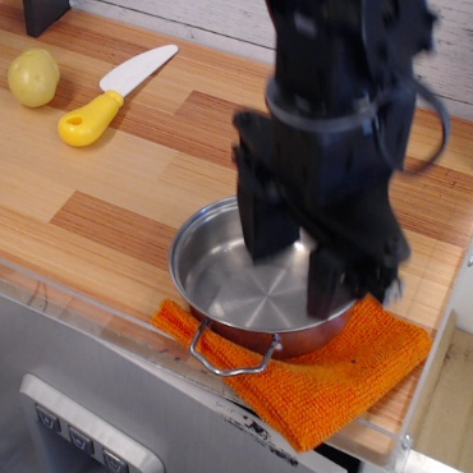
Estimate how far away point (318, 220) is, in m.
0.32
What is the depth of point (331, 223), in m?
0.30
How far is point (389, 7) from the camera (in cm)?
25.2
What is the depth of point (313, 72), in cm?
25.9
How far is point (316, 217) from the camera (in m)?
0.32
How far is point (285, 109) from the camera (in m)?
0.27
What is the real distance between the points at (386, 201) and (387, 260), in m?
0.03
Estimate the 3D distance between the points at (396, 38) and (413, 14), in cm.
0.9
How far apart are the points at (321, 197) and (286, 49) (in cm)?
6.3
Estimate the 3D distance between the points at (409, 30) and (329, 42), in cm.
2.9
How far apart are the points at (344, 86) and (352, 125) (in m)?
0.02
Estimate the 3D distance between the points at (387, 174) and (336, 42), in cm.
8.4
